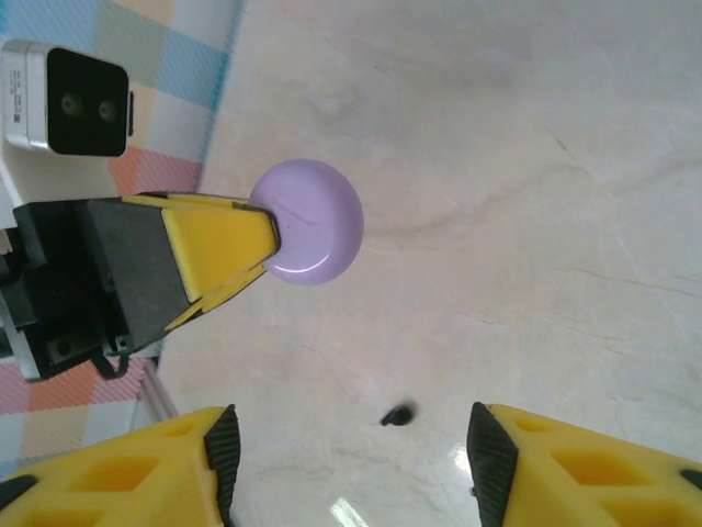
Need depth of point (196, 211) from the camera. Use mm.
about 151 mm

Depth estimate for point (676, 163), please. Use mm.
about 208 mm

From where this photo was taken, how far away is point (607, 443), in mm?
about 69 mm

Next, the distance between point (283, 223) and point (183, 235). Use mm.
about 35 mm

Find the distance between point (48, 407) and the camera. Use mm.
about 674 mm

